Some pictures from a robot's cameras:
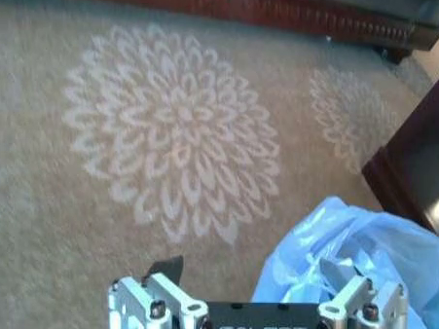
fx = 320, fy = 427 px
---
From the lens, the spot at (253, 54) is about 35.2 inches away.
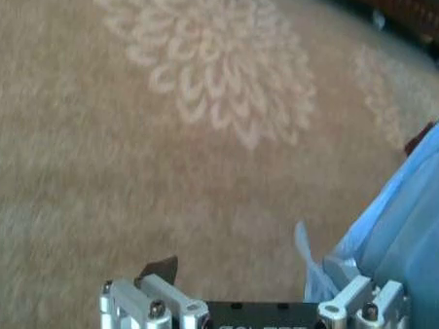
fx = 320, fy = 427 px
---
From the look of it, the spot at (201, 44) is 21.7 inches from the camera.
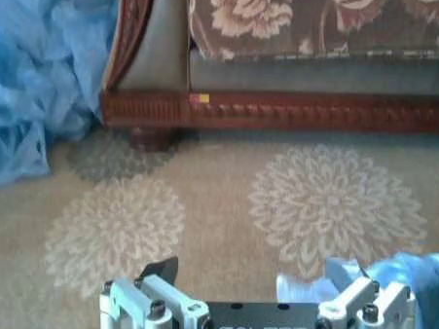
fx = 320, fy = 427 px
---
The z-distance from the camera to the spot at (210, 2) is 29.5 inches.
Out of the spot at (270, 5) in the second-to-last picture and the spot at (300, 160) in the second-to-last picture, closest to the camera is the spot at (300, 160) in the second-to-last picture.
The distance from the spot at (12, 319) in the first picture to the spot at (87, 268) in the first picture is 3.5 inches.
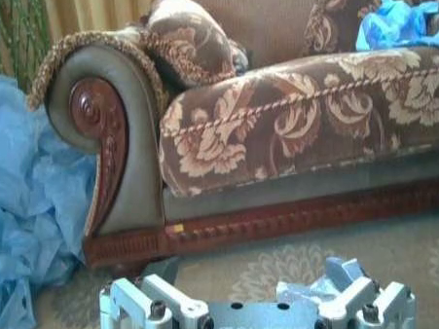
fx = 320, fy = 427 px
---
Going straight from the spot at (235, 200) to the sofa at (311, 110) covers 12.4 inches.
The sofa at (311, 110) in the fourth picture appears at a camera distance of 34.8 inches.
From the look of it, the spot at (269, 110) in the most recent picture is 35.0 inches from the camera.
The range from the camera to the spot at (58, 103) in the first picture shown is 21.8 inches.
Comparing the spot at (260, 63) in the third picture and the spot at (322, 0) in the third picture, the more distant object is the spot at (260, 63) in the third picture.
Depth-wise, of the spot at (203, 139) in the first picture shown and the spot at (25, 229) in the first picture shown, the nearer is the spot at (25, 229) in the first picture shown.
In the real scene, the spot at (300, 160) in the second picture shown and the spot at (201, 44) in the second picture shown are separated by 8.9 inches, point to point.
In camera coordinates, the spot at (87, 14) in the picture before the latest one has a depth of 41.8 inches.
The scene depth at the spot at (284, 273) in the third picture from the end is 15.8 inches.
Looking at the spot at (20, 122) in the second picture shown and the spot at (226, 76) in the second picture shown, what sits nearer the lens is the spot at (20, 122) in the second picture shown.
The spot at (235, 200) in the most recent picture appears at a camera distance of 40.1 inches.
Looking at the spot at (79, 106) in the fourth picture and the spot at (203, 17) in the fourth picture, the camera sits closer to the spot at (79, 106) in the fourth picture.
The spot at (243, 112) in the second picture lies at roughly 20.3 inches from the camera.
